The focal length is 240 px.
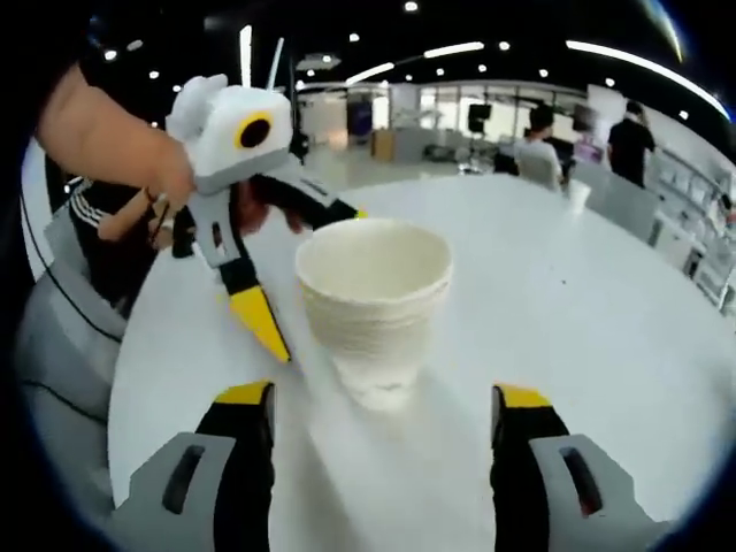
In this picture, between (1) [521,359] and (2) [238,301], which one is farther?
(1) [521,359]

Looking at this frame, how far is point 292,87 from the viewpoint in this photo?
0.466m

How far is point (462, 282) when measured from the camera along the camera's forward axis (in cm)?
27.7

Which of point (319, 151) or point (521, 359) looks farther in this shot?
point (319, 151)

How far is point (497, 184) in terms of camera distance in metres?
0.698

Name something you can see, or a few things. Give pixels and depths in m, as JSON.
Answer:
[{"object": "white tabletop", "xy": [575, 311], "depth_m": 0.227}]

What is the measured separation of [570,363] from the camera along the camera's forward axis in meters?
0.171

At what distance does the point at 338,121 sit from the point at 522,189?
209.53 inches

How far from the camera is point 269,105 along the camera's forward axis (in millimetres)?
114

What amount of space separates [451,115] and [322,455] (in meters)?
5.636

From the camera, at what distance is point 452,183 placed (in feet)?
2.157

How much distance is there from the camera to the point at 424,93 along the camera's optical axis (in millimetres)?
4120

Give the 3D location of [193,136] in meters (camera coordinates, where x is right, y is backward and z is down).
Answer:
(-0.120, -0.101, -0.092)

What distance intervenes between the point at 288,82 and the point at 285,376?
68.0cm

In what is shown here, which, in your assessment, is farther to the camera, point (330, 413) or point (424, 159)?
point (424, 159)

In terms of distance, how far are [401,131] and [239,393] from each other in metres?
5.107

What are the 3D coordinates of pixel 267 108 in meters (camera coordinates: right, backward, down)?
(-0.071, -0.114, -0.108)

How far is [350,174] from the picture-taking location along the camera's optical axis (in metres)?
4.034
